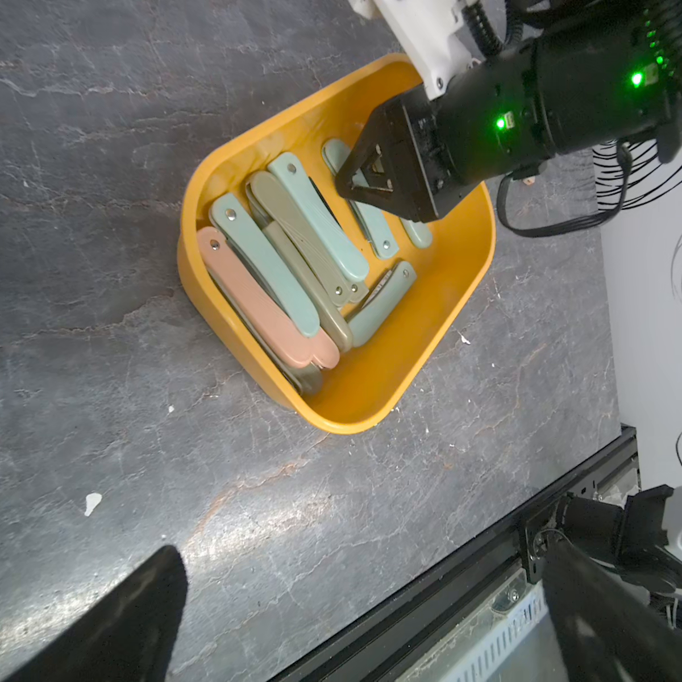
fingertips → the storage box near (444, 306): 0.213 meters
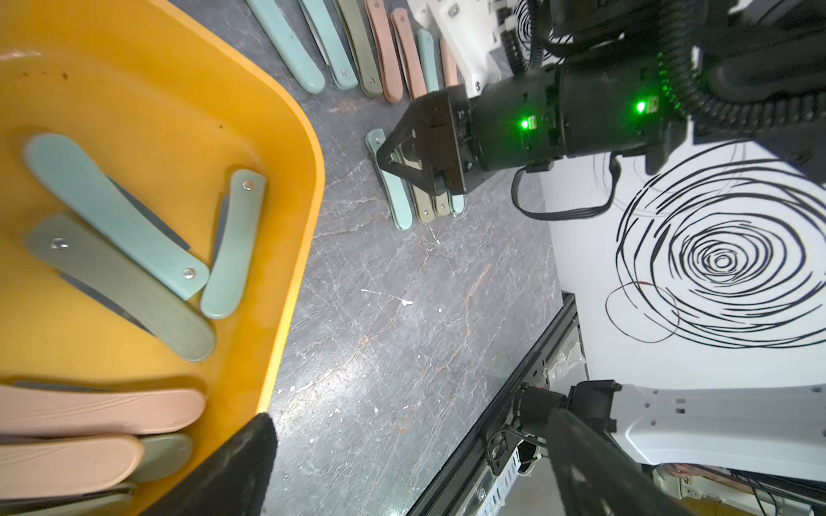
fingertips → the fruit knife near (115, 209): 0.188 meters
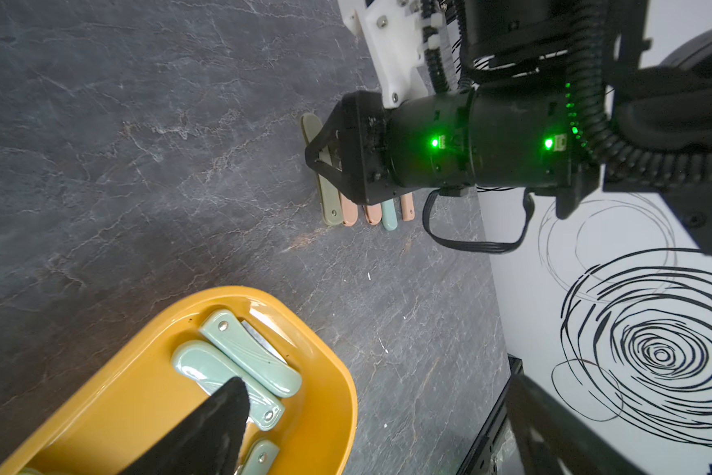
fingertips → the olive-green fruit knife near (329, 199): 0.215 meters
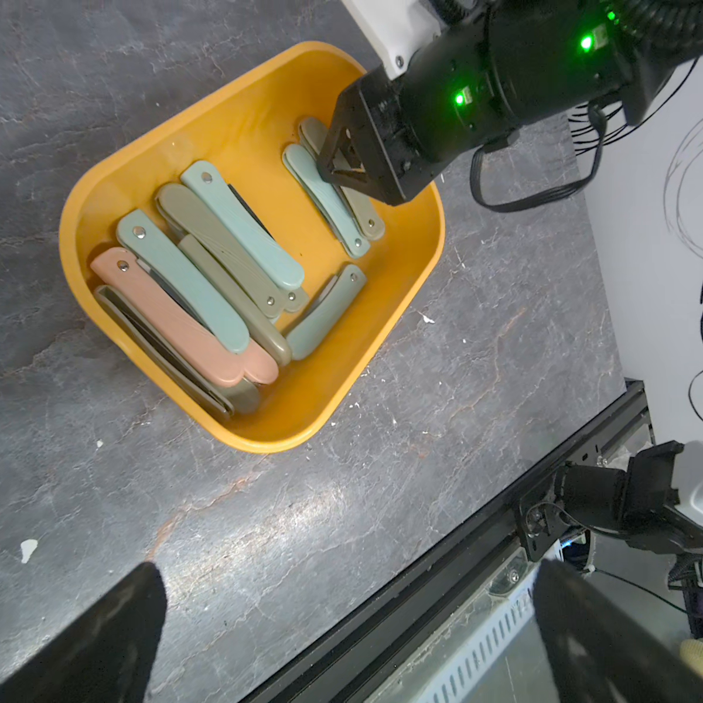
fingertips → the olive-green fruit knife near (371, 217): 0.281 meters
